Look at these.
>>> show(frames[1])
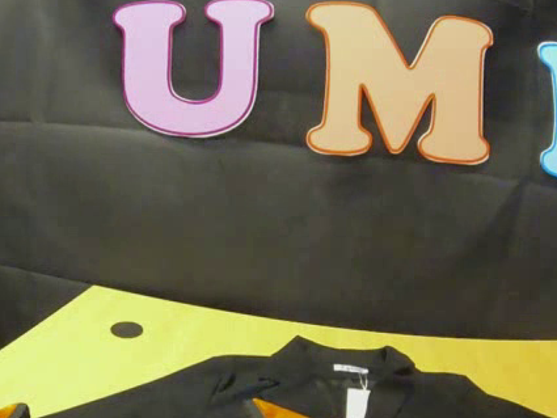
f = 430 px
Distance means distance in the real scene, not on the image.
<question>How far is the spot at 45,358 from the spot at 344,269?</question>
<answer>518 mm.</answer>
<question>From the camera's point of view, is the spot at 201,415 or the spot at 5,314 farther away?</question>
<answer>The spot at 5,314.</answer>
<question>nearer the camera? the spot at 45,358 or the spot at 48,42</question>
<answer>The spot at 45,358.</answer>
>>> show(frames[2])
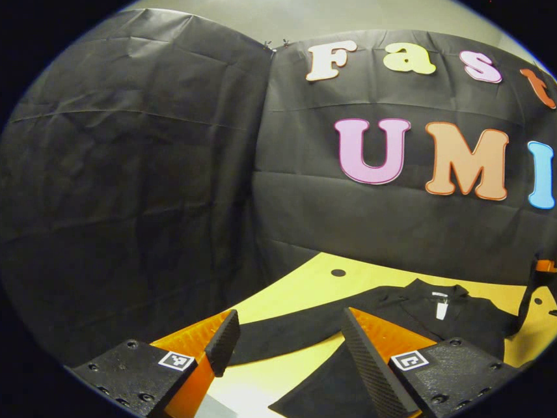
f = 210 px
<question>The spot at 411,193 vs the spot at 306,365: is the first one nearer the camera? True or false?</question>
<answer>False.</answer>
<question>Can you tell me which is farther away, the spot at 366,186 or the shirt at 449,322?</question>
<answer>The spot at 366,186.</answer>
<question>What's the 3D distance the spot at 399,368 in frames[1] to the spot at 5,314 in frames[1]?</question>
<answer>858 mm.</answer>
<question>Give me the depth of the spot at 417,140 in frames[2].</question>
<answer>580 mm.</answer>
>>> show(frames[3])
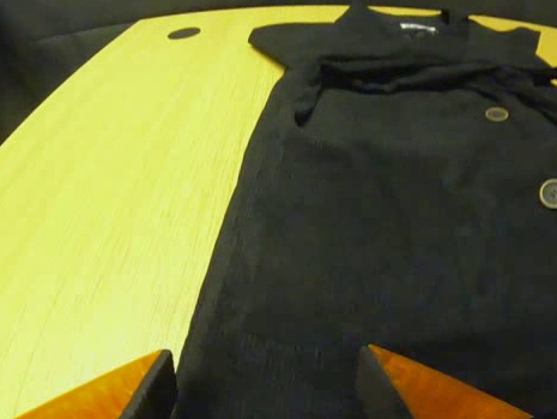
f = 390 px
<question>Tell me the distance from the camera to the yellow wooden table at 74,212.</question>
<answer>240 mm.</answer>
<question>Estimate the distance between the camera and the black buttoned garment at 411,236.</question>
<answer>205 mm.</answer>
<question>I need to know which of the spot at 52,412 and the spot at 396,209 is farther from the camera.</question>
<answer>The spot at 396,209.</answer>
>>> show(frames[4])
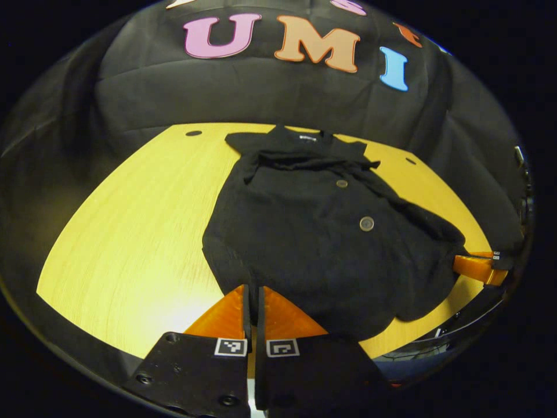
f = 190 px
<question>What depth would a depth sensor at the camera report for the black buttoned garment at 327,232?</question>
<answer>229 mm.</answer>
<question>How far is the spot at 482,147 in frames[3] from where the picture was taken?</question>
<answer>250 mm.</answer>
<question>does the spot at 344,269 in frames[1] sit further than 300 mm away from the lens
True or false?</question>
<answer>True.</answer>
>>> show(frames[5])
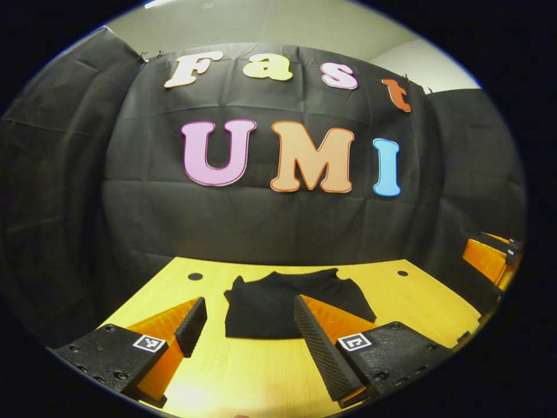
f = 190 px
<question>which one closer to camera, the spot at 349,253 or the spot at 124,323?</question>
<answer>The spot at 124,323.</answer>
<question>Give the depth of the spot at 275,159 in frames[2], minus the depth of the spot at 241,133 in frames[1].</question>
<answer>271 mm.</answer>
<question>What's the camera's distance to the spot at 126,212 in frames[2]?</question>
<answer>465 mm.</answer>
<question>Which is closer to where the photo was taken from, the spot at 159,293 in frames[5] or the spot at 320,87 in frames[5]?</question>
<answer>The spot at 159,293 in frames[5].</answer>
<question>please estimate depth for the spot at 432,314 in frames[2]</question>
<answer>337 mm.</answer>
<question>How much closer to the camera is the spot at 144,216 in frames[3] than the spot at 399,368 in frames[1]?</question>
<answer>303 mm.</answer>
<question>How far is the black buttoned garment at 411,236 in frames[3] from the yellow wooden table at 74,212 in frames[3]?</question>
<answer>222 mm.</answer>
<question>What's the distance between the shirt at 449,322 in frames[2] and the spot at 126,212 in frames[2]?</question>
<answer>901 mm.</answer>
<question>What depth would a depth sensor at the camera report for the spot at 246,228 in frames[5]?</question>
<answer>702 mm.</answer>
